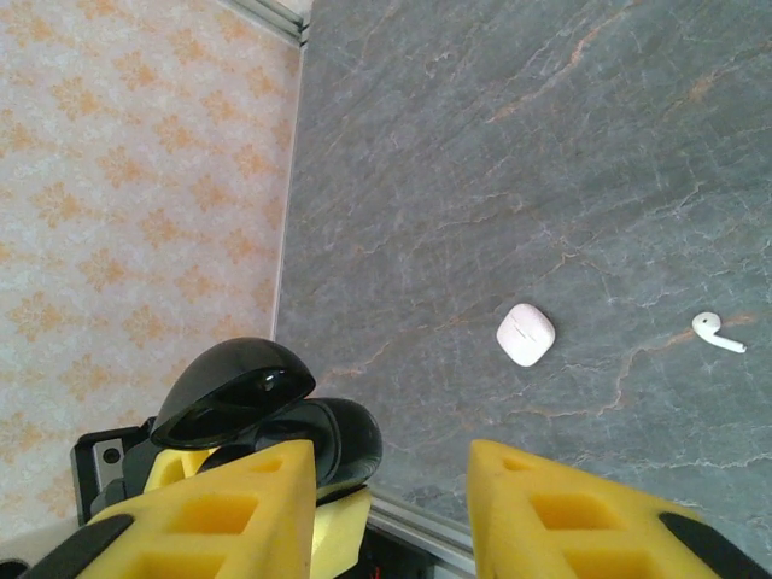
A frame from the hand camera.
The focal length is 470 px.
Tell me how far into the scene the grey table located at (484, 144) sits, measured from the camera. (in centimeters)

47.0 centimeters, roughly.

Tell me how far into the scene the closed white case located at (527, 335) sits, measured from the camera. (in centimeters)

38.4 centimeters, roughly.

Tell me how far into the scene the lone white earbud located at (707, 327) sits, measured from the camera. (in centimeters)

30.7 centimeters, roughly.

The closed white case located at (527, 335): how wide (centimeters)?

4.4 centimeters, roughly.

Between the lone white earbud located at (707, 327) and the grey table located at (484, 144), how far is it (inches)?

Around 10.3 inches, point to point.

